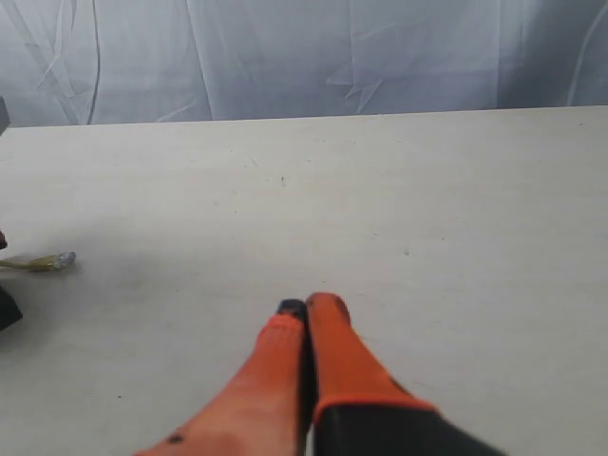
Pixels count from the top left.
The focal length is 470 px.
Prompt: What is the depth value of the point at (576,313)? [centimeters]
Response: about 36.1 centimeters

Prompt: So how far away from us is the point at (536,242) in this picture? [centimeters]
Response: about 43.3 centimeters

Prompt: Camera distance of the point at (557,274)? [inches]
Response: about 15.6 inches

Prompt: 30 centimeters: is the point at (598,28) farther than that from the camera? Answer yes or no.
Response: yes

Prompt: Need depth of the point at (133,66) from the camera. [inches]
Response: about 31.4 inches

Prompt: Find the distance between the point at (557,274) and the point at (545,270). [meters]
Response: about 0.009 meters

